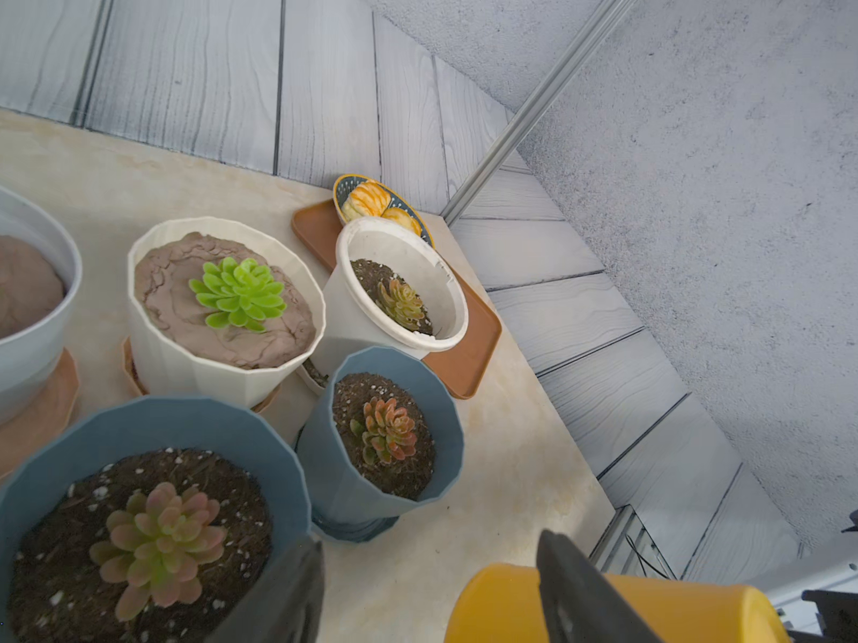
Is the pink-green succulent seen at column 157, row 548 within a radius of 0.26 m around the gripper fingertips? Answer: Yes
